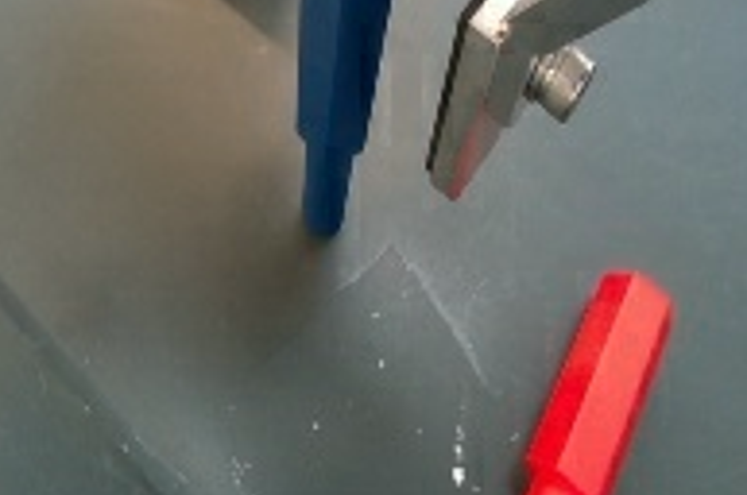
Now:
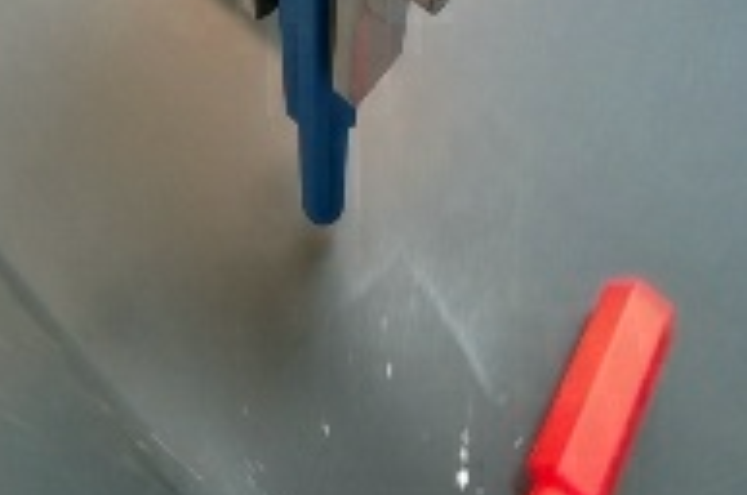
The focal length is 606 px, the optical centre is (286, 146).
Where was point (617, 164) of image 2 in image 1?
[614, 149]
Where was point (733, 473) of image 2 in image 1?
[734, 466]
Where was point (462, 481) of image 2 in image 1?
[458, 478]
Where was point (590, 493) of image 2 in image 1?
[590, 491]
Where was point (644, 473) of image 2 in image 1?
[643, 468]
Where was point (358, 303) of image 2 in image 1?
[348, 295]
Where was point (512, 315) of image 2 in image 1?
[508, 306]
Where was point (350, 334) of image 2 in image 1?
[340, 328]
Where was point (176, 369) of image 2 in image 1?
[159, 366]
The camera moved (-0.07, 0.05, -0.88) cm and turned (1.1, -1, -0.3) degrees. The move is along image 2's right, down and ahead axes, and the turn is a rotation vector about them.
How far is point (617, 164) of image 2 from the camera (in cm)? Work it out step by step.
In image 1: (614, 149)
Lens distortion: small
Without the rotation = (614, 149) rotated by (-1.1, 1, 0.3) degrees = (628, 162)
Parallax in x = 628 - 617 = 11 px
Pixels from centre = 628 - 286 = 342 px
Depth = (focal length · move right - pixels from centre · move ahead) / parallax = (606 · (-0.07) - 342 · (-0.88)) / 11 = (-42.42 - (-300.96)) / 11 = 258.54 / 11 = 23.5 cm
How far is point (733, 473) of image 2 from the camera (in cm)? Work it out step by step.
In image 1: (734, 466)
Lens distortion: small, but non-square pixels can throw off triangulation
Estimated depth ≈ 18.9 cm
